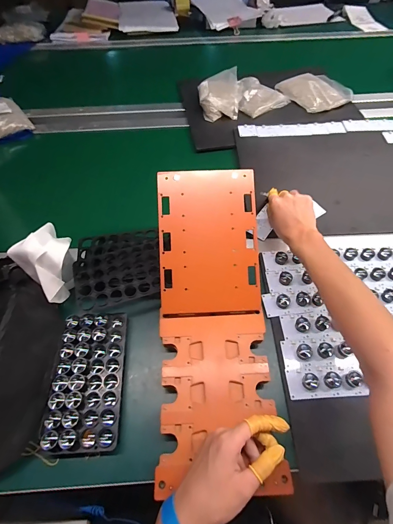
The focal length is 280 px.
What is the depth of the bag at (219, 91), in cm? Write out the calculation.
Opposite edges: (235, 66), (235, 120)
Actual size ≈ 15.5 cm
Size in pixels = 120 - 66 = 54 px
Depth = focal length * actual size / size in pixels = 280 * 15.5 / 54 = 80.4 cm
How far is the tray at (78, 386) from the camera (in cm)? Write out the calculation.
Opposite edges: (89, 315), (76, 455)
Actual size ≈ 21.6 cm
Size in pixels = sqrt((89 - 76)^2 + (455 - 315)^2) = 141 px
Depth = focal length * actual size / size in pixels = 280 * 21.6 / 141 = 42.9 cm
